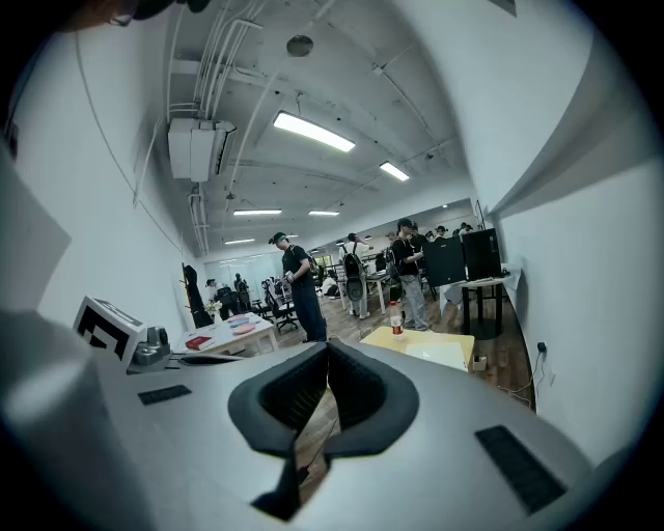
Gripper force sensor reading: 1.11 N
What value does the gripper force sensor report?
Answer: The gripper force sensor reports 1.11 N.
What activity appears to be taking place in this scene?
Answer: People standing around a room
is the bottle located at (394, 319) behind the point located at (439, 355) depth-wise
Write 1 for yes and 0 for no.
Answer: 1
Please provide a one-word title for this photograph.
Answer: Workspace
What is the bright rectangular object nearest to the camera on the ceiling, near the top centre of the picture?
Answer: It is a ceiling light.
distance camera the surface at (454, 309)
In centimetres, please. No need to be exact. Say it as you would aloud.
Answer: two hundred thirteen centimetres
